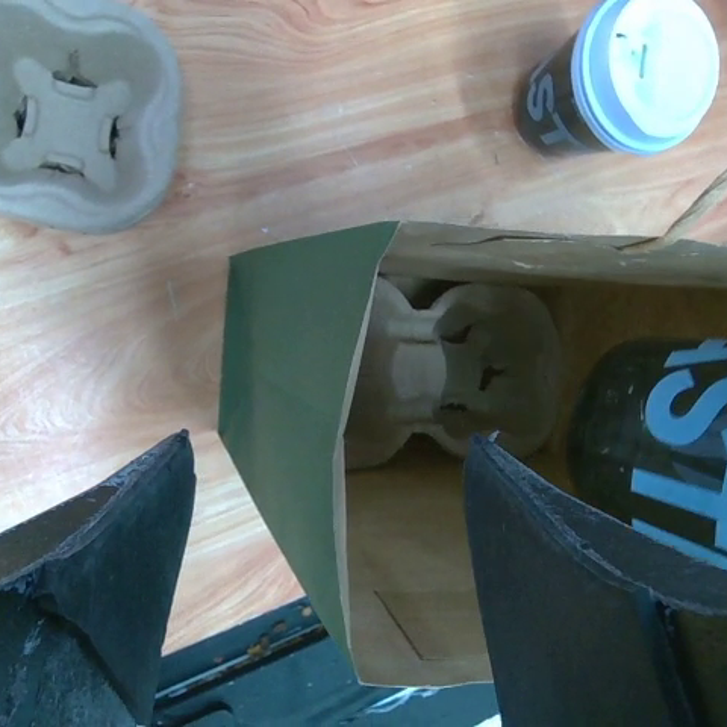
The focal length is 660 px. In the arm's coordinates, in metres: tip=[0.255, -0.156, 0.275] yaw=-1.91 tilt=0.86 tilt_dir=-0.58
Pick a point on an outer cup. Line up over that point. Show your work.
Outer cup: at (618, 94)
Spot straight below the gripper: (210, 368)
Error right in the image ≈ 0.203 m
Error up in the image ≈ 0.154 m
Image right, in the arm's axes = (cos(yaw), sin(yaw)) = (cos(-1.91), sin(-1.91)) = (-0.333, -0.943)
Image up, in the arm's axes = (-sin(yaw), cos(yaw)) = (0.943, -0.333)
Move = error right * image right + error up * image up = 0.203 * (-0.333, -0.943) + 0.154 * (0.943, -0.333) = (0.078, -0.243) m
Goal = tip + move = (0.255, -0.156) + (0.078, -0.243) = (0.333, -0.399) m
Distance to move = sqrt(0.078^2 + (-0.243)^2) = 0.255 m
Lined up already (within 0.02 m)? 0.255 >= 0.02, so no
